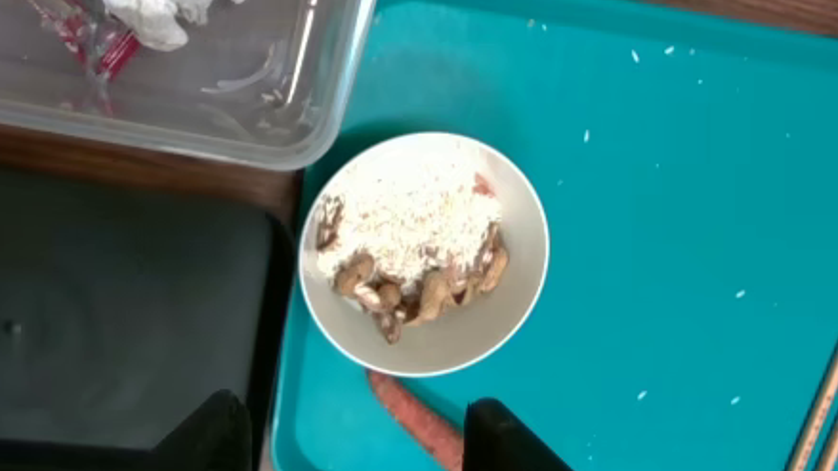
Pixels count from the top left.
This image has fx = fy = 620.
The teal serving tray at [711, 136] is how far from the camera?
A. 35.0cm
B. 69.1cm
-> A.
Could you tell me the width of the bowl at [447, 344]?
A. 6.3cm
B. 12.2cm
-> B.
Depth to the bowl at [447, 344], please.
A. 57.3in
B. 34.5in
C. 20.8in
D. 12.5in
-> D.
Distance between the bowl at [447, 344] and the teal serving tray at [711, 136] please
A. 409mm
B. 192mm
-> B.
